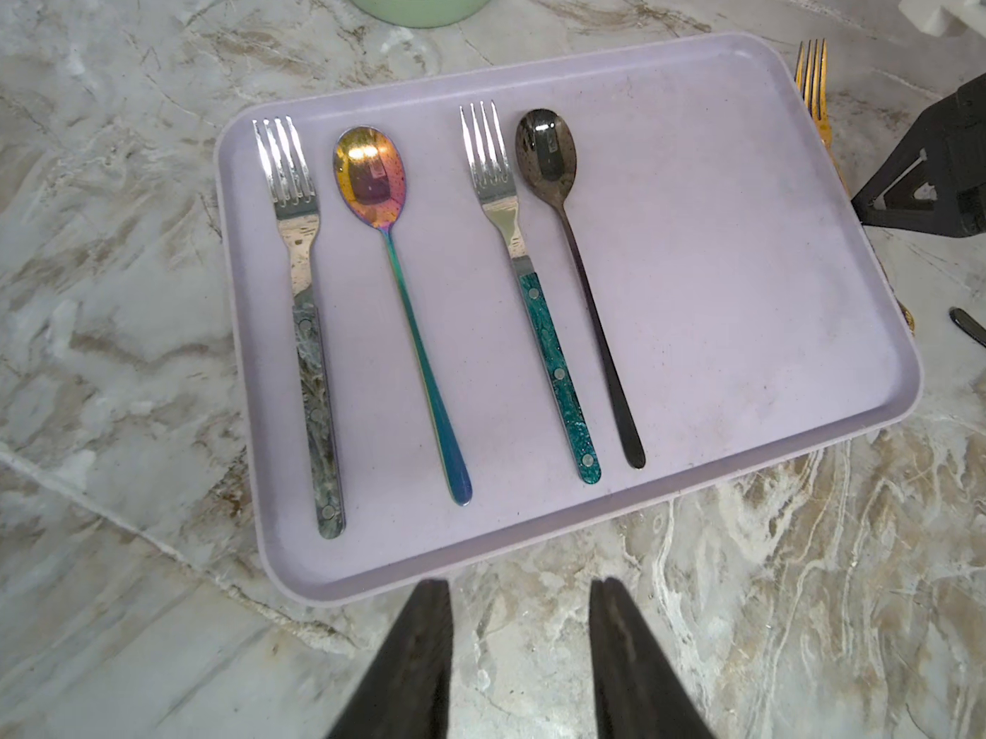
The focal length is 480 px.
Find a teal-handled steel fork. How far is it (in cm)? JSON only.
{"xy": [485, 148], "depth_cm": 30.5}
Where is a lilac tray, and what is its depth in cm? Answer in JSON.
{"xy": [768, 362], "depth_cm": 28.7}
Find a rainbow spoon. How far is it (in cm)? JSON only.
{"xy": [367, 162], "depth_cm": 27.0}
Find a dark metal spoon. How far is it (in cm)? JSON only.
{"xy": [546, 153], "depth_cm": 29.0}
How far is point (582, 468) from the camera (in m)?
0.25
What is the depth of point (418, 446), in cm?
25.3
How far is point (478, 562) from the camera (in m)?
0.24
